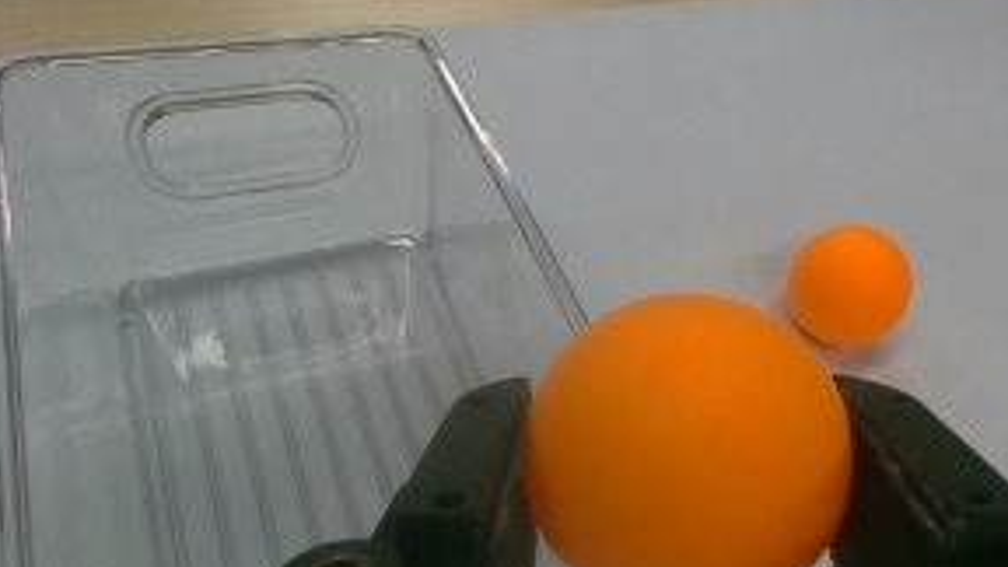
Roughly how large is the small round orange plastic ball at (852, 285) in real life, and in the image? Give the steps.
Physical span ≈ 3.8 cm
Edge pixels: (789, 285), (911, 285)
Span in the image = 911 − 789 = 122 px
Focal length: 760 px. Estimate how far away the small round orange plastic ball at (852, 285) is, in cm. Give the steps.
Distance = focal length × physical span ÷ span in the image = 760 × 3.8 ÷ 122 = 23.7 cm
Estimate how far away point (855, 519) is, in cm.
8.4
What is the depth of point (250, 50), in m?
0.187
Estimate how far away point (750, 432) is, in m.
0.070
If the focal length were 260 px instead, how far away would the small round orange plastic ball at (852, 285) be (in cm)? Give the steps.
Distance = focal length × physical span ÷ span in the image = 260 × 3.8 ÷ 122 = 8.1 cm
